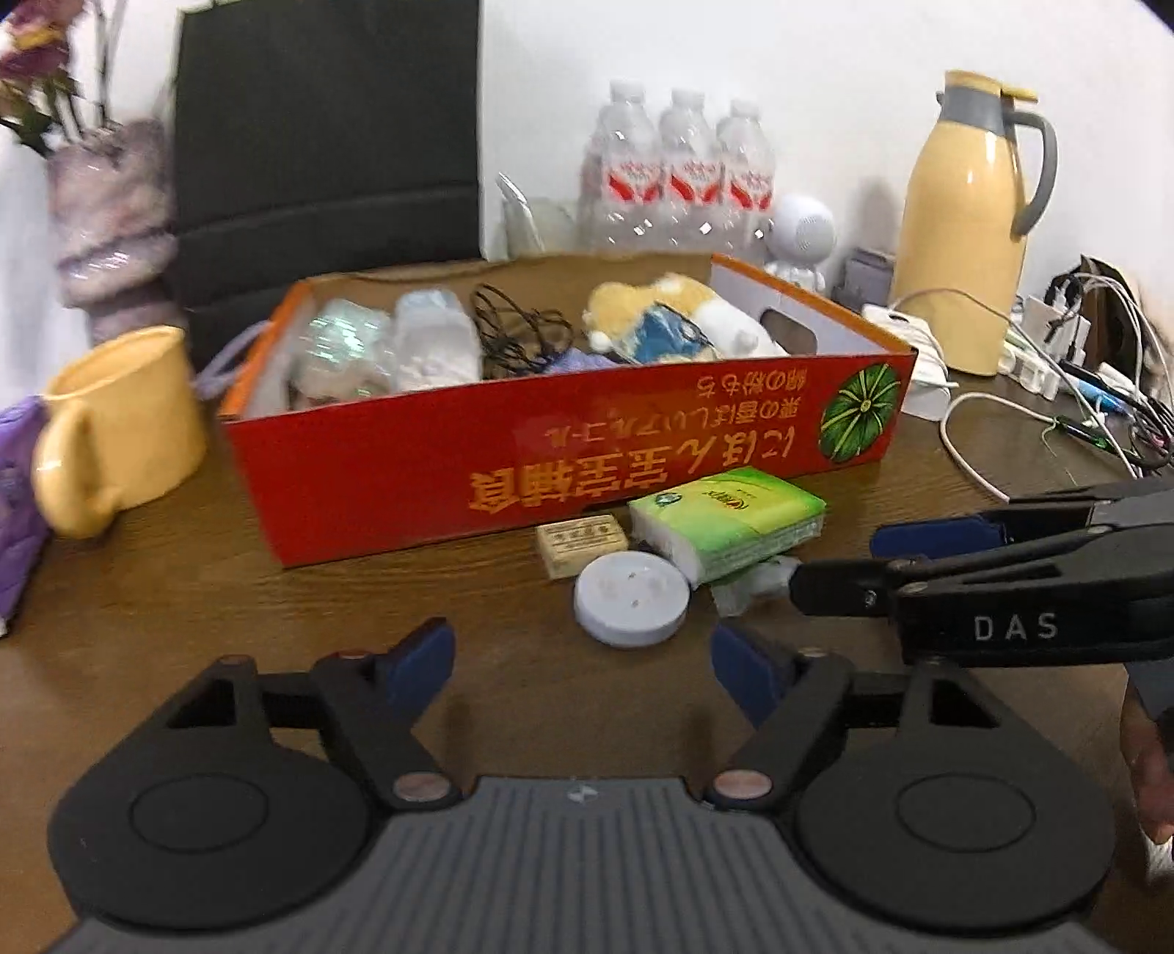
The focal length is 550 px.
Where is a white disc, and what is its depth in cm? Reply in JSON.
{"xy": [632, 599], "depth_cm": 19.0}
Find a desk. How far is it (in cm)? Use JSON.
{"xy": [183, 624], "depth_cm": 17.4}
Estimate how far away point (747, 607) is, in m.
0.196
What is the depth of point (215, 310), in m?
0.351
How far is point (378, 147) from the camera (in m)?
0.326
